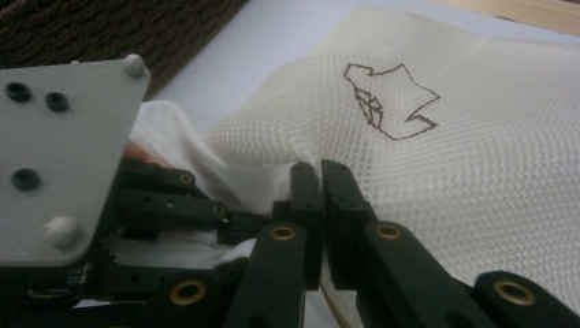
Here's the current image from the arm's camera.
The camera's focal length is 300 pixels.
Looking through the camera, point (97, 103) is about 8.4 cm away.
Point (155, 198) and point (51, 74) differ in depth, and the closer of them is point (51, 74).
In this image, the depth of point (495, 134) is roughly 15.3 cm.
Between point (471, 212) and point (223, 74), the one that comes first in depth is point (471, 212).
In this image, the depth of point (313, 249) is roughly 7.9 cm.
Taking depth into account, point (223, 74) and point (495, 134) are 24.5 cm apart.
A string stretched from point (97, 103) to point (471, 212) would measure 14.9 cm.
